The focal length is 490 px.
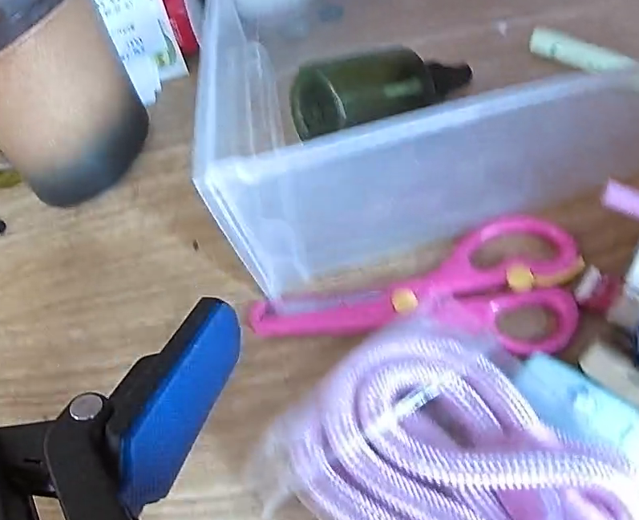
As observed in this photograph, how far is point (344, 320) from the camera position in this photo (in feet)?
0.617

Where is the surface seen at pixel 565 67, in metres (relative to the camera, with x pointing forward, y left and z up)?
(0.242, -0.139, 0.109)

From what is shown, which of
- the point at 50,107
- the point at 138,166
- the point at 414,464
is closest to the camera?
the point at 414,464

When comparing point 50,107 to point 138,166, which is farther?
point 138,166

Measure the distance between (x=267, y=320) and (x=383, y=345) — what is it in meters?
0.053

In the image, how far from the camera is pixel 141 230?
0.243m

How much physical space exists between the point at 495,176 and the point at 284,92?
0.149m

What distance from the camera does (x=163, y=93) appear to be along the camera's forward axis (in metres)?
0.303

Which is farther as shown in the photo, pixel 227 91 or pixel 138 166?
pixel 138 166

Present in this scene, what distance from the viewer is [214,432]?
183mm

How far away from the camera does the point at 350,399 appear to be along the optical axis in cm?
15.1

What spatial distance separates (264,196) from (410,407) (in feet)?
0.257

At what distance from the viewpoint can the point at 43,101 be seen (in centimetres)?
20.3

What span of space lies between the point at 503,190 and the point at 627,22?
192 mm

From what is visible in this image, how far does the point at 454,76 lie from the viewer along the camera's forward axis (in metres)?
0.228

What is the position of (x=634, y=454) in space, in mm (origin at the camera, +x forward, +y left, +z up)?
(129, -96, -69)

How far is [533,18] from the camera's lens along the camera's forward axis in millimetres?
268
